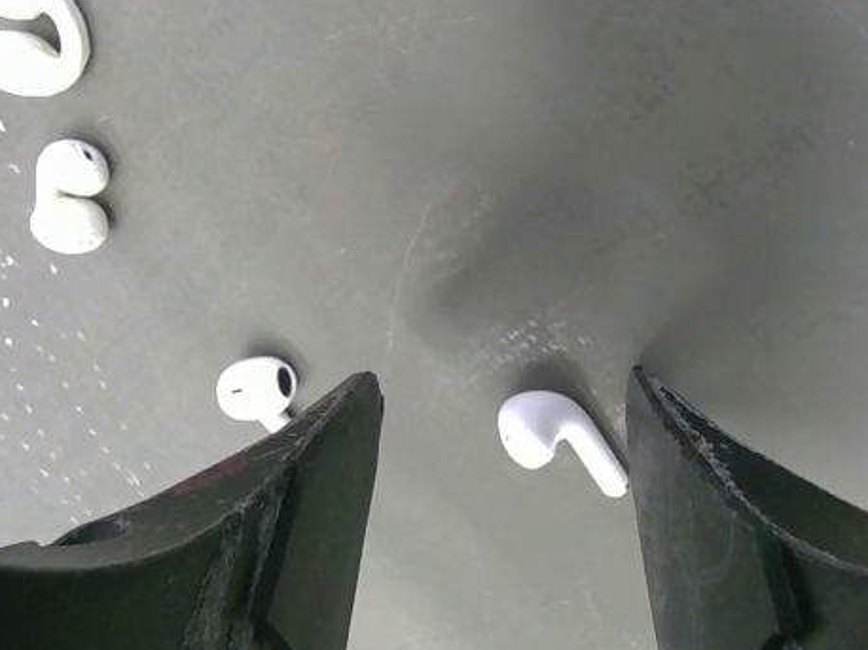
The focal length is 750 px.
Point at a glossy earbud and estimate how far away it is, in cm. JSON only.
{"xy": [71, 224], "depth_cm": 17.9}
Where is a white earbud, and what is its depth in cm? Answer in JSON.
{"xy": [19, 63], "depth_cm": 16.2}
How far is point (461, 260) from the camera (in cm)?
15.3
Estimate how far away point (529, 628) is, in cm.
19.4
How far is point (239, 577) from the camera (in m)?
0.071
